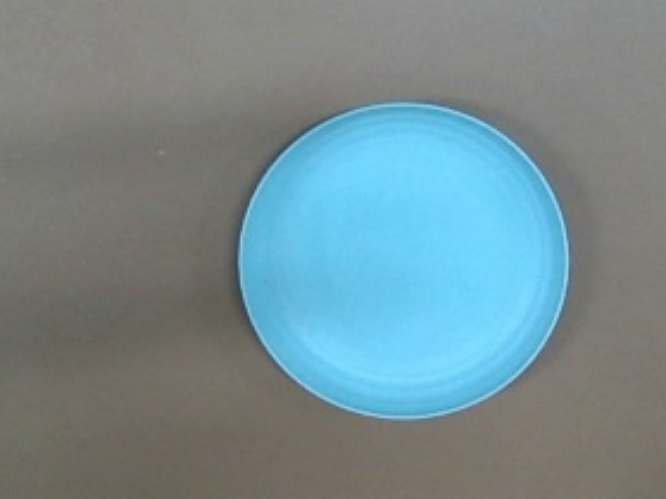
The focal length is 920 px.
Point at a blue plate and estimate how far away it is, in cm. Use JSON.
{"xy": [405, 260], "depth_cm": 58.2}
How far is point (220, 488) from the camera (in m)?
0.618
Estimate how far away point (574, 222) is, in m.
0.577
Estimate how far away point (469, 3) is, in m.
0.547
